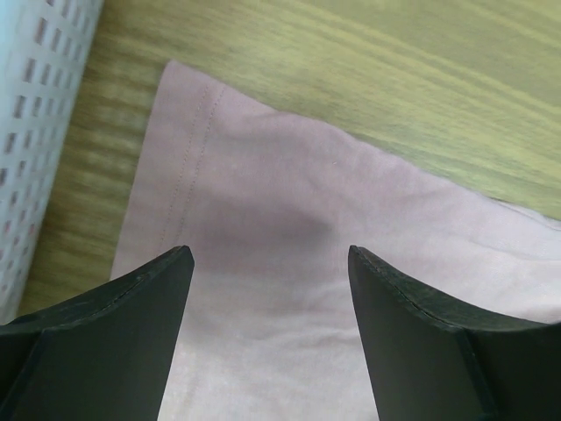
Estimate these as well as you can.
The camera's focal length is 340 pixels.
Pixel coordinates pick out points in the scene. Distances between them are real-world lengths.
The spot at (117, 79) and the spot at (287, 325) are 14.3 cm apart.
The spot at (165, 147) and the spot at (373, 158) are 9.8 cm apart.
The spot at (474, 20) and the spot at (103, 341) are 18.9 cm apart.
